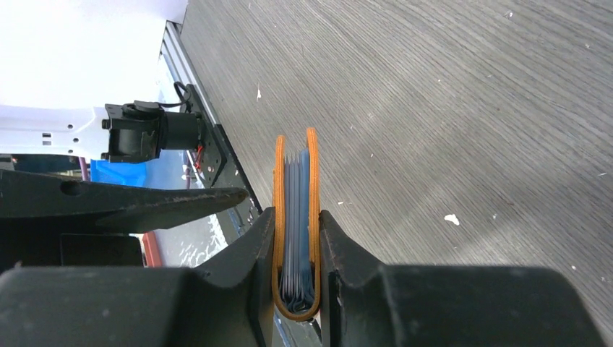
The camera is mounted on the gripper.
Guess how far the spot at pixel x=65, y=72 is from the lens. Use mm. 657 mm
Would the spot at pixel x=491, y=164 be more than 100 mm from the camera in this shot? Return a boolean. True
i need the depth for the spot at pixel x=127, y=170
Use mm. 792 mm
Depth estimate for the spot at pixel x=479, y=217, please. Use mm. 201 mm
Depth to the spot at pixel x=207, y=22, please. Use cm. 51.6 cm
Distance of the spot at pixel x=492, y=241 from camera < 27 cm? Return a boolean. True
